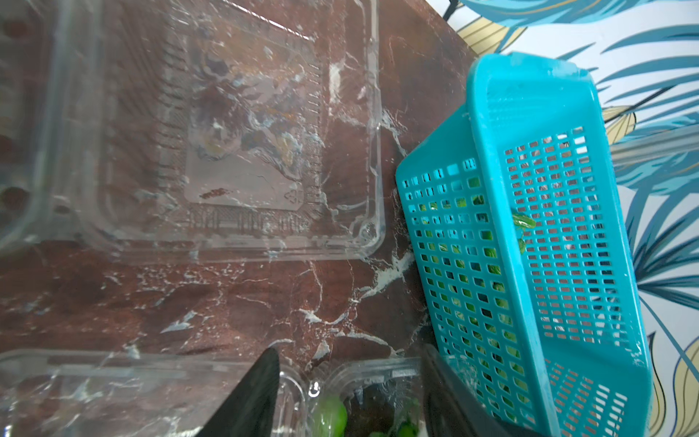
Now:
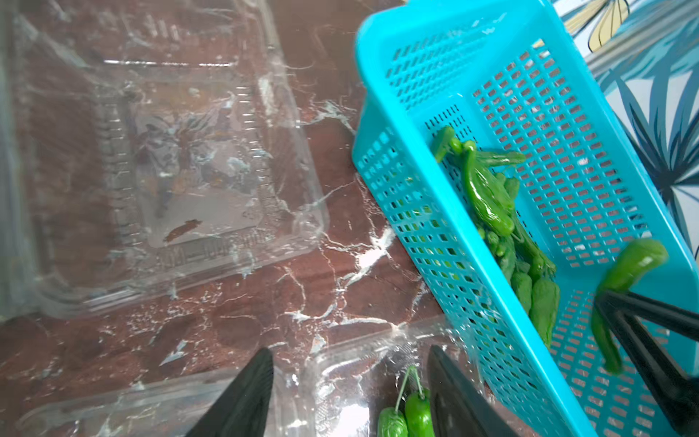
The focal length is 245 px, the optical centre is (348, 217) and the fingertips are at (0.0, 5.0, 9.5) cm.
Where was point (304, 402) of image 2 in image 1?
[297, 409]
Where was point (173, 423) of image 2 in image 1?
[158, 401]
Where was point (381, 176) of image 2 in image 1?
[428, 202]
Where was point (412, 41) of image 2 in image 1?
[501, 90]
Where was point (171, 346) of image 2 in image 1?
[178, 315]
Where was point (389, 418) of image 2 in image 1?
out of view
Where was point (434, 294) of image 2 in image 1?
[434, 328]
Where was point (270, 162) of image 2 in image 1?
[322, 151]
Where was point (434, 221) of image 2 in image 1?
[459, 261]
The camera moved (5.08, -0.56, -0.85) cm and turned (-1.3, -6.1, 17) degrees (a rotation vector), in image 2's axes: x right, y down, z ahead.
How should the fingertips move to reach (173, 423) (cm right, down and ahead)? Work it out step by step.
Same point in image 1: (158, 401)
Lens distortion: small
With the camera's turn undone = (158, 401) rotated by (1.3, 6.1, -17) degrees = (254, 422)
Parallax in x = 254 - 173 = 81 px
Pixels from centre = 254 - 348 = -94 px
Depth = (focal length * move right - pixels from centre * move ahead) / parallax = (245 * 5.08 - (-94) * (-0.85)) / 81 = (1244.6 - 79.9) / 81 = 1164.7 / 81 = 14.4 cm
Right of the camera ≈ -10.4 cm
Down from the camera ≈ 11.4 cm
From the fingertips = (right, down, depth) - fingertips = (-10.4, 11.4, 14.4) - (0.0, 5.0, 9.5) = (-10.4, 6.4, 4.9) cm
Would closing now pinch that exact spot? no
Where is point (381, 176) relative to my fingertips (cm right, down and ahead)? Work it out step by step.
Same point in image 1: (428, 202)
Lens distortion: small
With the camera's turn undone = (428, 202) rotated by (1.3, 6.1, -17) degrees = (449, 168)
Parallax in x = 449 - 381 = 68 px
Pixels from centre = 449 - 348 = 101 px
Depth = (focal length * move right - pixels from centre * move ahead) / parallax = (245 * 5.08 - 101 * (-0.85)) / 68 = (1244.6 - (-85.85)) / 68 = 1330.45 / 68 = 19.6 cm
Right of the camera ≈ 2.7 cm
Down from the camera ≈ -3.1 cm
From the fingertips = (right, down, depth) - fingertips = (2.7, -3.1, 19.6) - (0.0, 5.0, 9.5) = (2.7, -8.1, 10.1) cm
Would closing now pinch that exact spot? no
